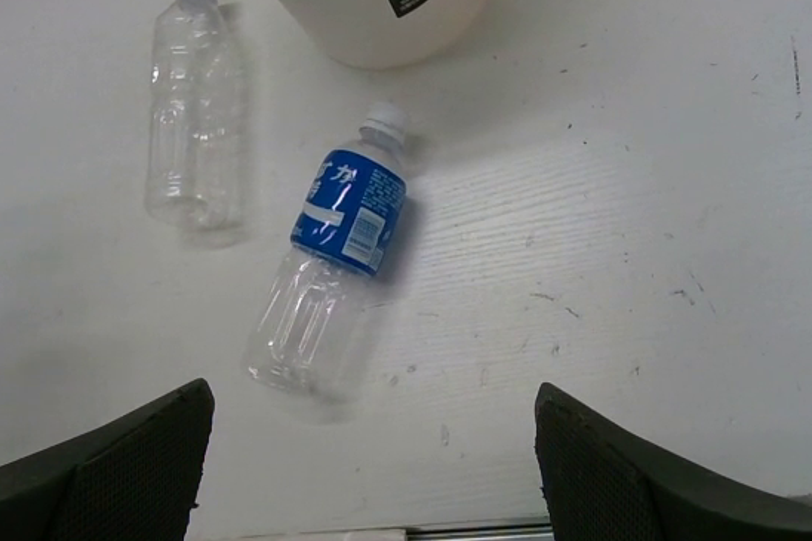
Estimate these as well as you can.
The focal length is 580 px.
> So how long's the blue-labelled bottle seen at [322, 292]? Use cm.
It's 21.6 cm long.
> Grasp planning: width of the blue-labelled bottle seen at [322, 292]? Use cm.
Around 6.3 cm, I'd say.
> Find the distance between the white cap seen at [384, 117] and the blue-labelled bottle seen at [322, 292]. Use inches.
5.2 in or so.
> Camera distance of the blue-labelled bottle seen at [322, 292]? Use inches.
Estimated at 17.1 in.
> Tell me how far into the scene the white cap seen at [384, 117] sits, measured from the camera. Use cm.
39.4 cm, roughly.
